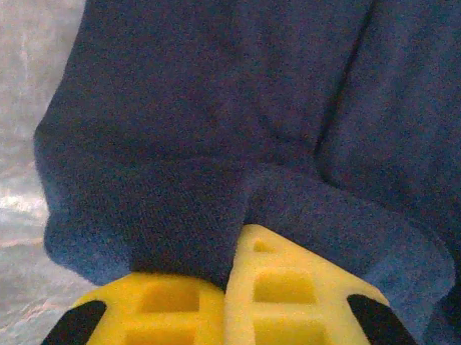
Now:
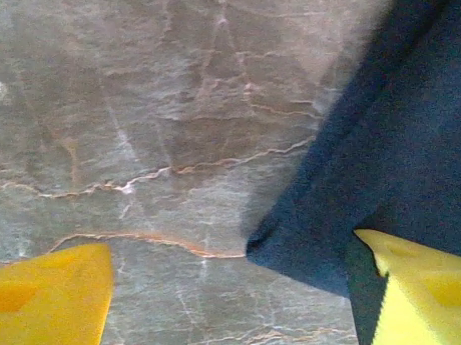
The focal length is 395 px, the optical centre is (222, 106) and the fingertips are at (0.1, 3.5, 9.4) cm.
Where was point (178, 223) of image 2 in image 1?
out of view
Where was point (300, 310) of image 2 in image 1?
[65, 282]
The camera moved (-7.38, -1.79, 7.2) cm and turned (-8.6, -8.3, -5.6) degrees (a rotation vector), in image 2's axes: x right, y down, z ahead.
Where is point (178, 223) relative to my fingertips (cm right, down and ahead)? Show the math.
In image 1: out of view, so can't triangulate
Depth ≈ 10.4 cm
Right of the camera = (x - centre x) · depth / focal length = (178 - 222) · 10.4 / 395 = -1.2 cm
Down from the camera = (y - centre y) · depth / focal length = (223 - 106) · 10.4 / 395 = 3.1 cm
Offset = (right, down, depth) - fingertips = (-1.2, 3.1, 10.4) - (0.1, 3.5, 9.4) = (-1.3, -0.4, 1.0) cm
Between the fingers? maybe
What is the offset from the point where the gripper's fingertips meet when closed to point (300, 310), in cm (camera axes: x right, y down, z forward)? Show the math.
In image 1: (65, 282)
Lens distortion: small
With the camera's turn undone = (65, 282) rotated by (8.6, 8.3, 5.6) degrees = (122, 197)
Shift in x = 122 - 300 = -178 px
Pixels from centre = 122 - 222 = -100 px
Depth = (focal length · move right - pixels from centre · move ahead) / shift = (395 · (-7.38) - (-100) · 7.2) / (-178) = (-2915.1 - (-720)) / (-178) = -2195.1 / (-178) = 12.3 cm
Right of the camera = (x - centre x) · depth / focal length = (300 - 222) · 12.3 / 395 = 2.4 cm
Down from the camera = (y - centre y) · depth / focal length = (310 - 106) · 12.3 / 395 = 6.4 cm
Offset = (right, down, depth) - fingertips = (2.4, 6.4, 12.3) - (0.1, 3.5, 9.4) = (2.3, 2.9, 2.9) cm
Between the fingers? no
